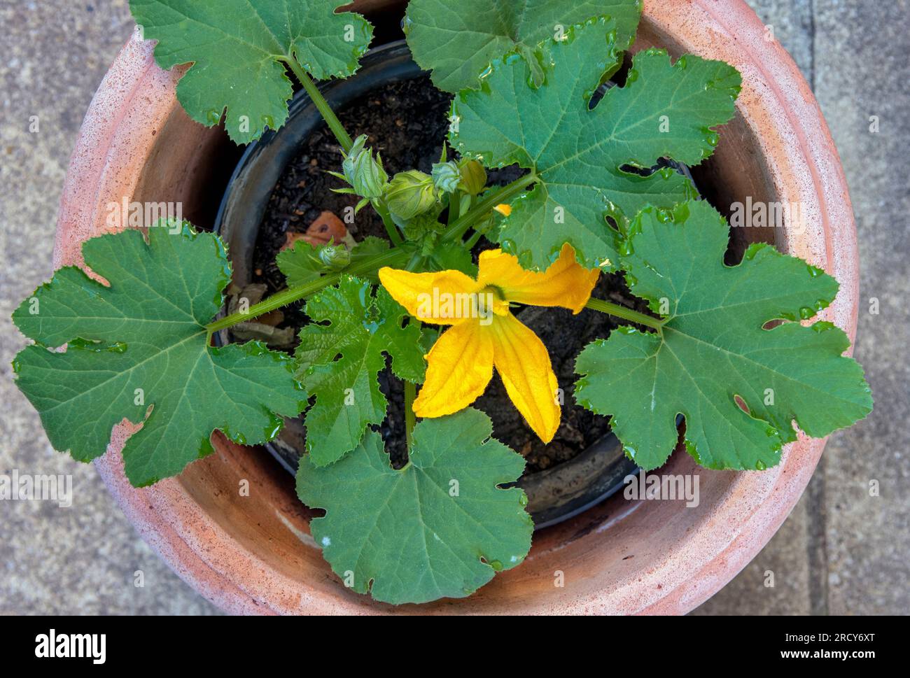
In this image, the depth of the large green leaf @ x=719, y=350 is roughly 60.4 centimetres.
In the real scene, the large green leaf @ x=719, y=350 and the flower petal @ x=527, y=374 are separated by 9.6 centimetres, point to point.
The real-world width of the yellow zucchini flower is close to 9.6 centimetres.
From the image, the width of the black plastic nursery pot @ x=248, y=259 is estimated at 29.7 centimetres.
For the large green leaf @ x=719, y=350, the width is 13.3 centimetres.
